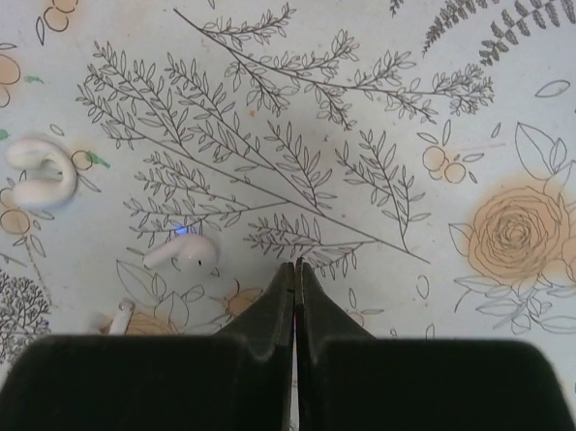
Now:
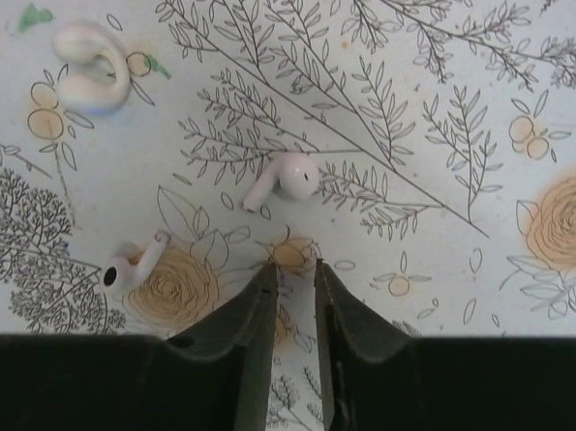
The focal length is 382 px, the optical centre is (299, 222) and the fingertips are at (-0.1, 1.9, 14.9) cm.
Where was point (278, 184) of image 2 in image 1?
[218, 244]
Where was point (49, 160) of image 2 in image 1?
[22, 252]
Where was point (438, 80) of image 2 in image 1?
[343, 128]
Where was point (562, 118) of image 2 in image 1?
[471, 141]
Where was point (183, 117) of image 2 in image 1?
[126, 198]
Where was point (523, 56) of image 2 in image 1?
[417, 94]
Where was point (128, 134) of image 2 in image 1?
[83, 220]
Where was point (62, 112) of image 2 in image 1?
[26, 210]
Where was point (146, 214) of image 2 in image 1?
[110, 286]
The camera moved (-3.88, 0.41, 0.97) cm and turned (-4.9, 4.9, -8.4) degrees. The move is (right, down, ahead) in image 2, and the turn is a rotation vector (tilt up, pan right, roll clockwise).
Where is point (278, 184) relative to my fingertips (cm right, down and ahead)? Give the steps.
Match in image 1: (218, 244)
Lens distortion: small
Corrected for the turn = (218, 244) rotated by (4.9, -4.9, 8.4) degrees = (183, 197)
Shift in x = 183 - 278 = -95 px
Pixels from centre = 183 - 299 = -116 px
Depth = (focal length * move right - pixels from centre * move ahead) / shift = (382 * (-3.88) - (-116) * 0.97) / (-95) = (-1482.16 - (-112.52)) / (-95) = -1369.64 / (-95) = 14.4 cm
Right of the camera = (x - centre x) * depth / focal length = (278 - 299) * 14.4 / 382 = -0.8 cm
Down from the camera = (y - centre y) * depth / focal length = (184 - 222) * 14.4 / 382 = -1.4 cm
From the fingertips = (right, down, depth) - fingertips = (-0.8, -1.4, 14.4) - (-0.1, 1.9, 14.9) = (-0.7, -3.3, -0.5) cm
Between the fingers? no
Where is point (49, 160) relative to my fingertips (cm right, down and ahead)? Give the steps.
Match in image 1: (22, 252)
Lens distortion: small
Corrected for the turn = (22, 252) rotated by (4.9, -4.9, 8.4) degrees = (-31, 174)
Shift in x = -31 - 49 = -80 px
Pixels from centre = -31 - 299 = -330 px
Depth = (focal length * move right - pixels from centre * move ahead) / shift = (382 * (-3.88) - (-330) * 0.97) / (-80) = (-1482.16 - (-320.1)) / (-80) = -1162.06 / (-80) = 14.5 cm
Right of the camera = (x - centre x) * depth / focal length = (49 - 299) * 14.5 / 382 = -9.5 cm
Down from the camera = (y - centre y) * depth / focal length = (160 - 222) * 14.5 / 382 = -2.4 cm
From the fingertips = (right, down, depth) - fingertips = (-9.5, -2.4, 14.5) - (-0.1, 1.9, 14.9) = (-9.4, -4.3, -0.4) cm
Between the fingers? no
